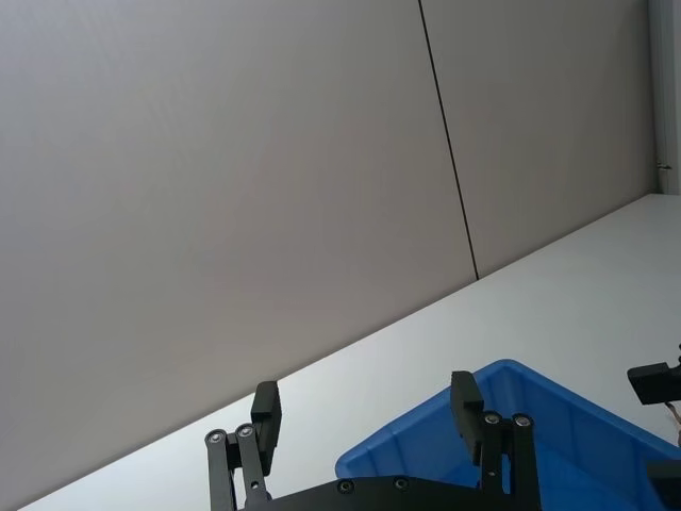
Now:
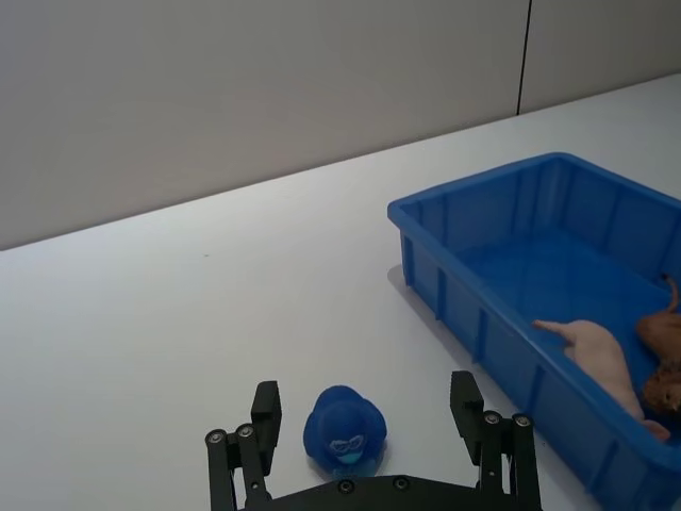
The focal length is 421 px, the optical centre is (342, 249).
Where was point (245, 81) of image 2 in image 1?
[203, 314]
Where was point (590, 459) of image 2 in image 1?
out of view
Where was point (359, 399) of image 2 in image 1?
out of view
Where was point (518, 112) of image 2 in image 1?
[477, 276]
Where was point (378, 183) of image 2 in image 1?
[346, 391]
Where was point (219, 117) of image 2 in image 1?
[182, 352]
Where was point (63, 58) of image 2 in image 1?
[26, 336]
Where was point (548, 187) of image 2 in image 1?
[505, 396]
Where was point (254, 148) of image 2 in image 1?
[222, 371]
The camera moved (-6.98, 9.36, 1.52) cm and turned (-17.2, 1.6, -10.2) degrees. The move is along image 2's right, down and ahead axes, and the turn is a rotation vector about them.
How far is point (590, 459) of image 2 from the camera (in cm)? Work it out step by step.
Same point in image 1: out of view, so can't triangulate
Depth ≈ 20.2 cm
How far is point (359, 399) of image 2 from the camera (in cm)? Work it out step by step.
Same point in image 1: out of view, so can't triangulate
Depth ≈ 24.7 cm
